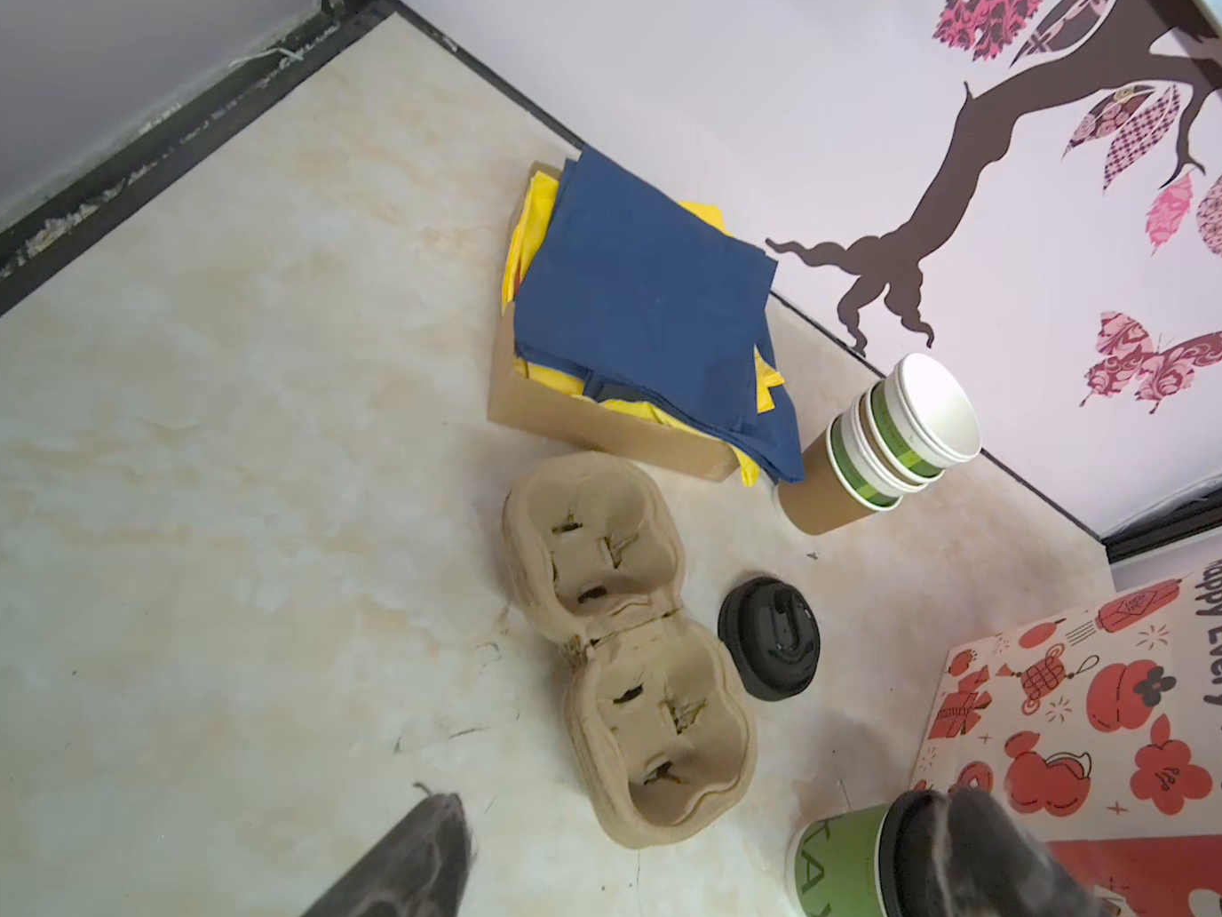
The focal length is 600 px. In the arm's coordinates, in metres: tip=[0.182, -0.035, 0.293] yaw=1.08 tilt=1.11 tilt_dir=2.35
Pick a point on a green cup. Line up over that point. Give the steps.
Green cup: at (864, 887)
Where the gripper would land: (407, 874)
Gap right in the picture ~ 0.235 m
Gap up in the picture ~ -0.007 m
Picture right, in the arm's axes = (cos(yaw), sin(yaw)) = (cos(1.08), sin(1.08)) = (0.471, 0.882)
Picture up, in the arm's axes = (-sin(yaw), cos(yaw)) = (-0.882, 0.471)
Move = gap right * picture right + gap up * picture up = 0.235 * (0.471, 0.882) + (-0.007) * (-0.882, 0.471) = (0.117, 0.204) m
Goal = tip + move = (0.182, -0.035) + (0.117, 0.204) = (0.299, 0.169) m
Length of the move = sqrt(0.117**2 + 0.204**2) = 0.235 m
Already lined up (within 0.02 m)? 0.235 >= 0.02, so no
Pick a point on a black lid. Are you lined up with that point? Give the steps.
Black lid: at (770, 632)
Where the gripper would land: (407, 874)
Gap right in the picture ~ 0.218 m
Gap up in the picture ~ 0.147 m
Picture right, in the arm's axes = (cos(yaw), sin(yaw)) = (cos(1.08), sin(1.08)) = (0.471, 0.882)
Picture up, in the arm's axes = (-sin(yaw), cos(yaw)) = (-0.882, 0.471)
Move = gap right * picture right + gap up * picture up = 0.218 * (0.471, 0.882) + 0.147 * (-0.882, 0.471) = (-0.027, 0.262) m
Goal = tip + move = (0.182, -0.035) + (-0.027, 0.262) = (0.155, 0.227) m
Length of the move = sqrt((-0.027)**2 + 0.262**2) = 0.263 m
Lined up (within 0.02 m)? 0.263 >= 0.02, so no
